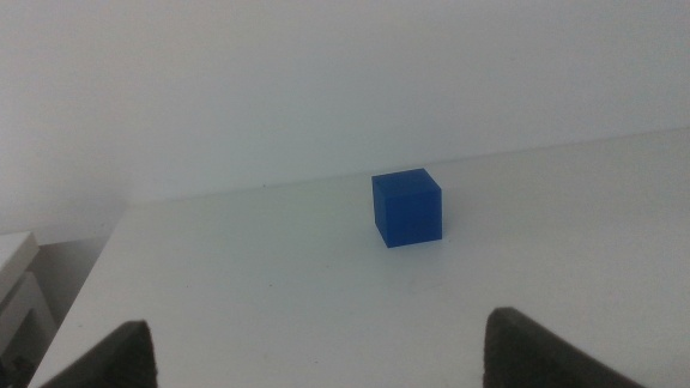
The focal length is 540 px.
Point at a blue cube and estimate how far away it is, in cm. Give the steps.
Pixel: (406, 191)
Opposite edges: (403, 171), (414, 242)
Span in the image = √((414 - 403)² + (242 - 171)²) = 72 px
Real span ≈ 6.7 cm
Distance from the camera = focal length × real span / span in the image = 540 × 6.7 / 72 = 50.2 cm
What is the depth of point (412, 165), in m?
0.655
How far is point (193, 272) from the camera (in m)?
0.507
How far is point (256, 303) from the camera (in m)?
0.449
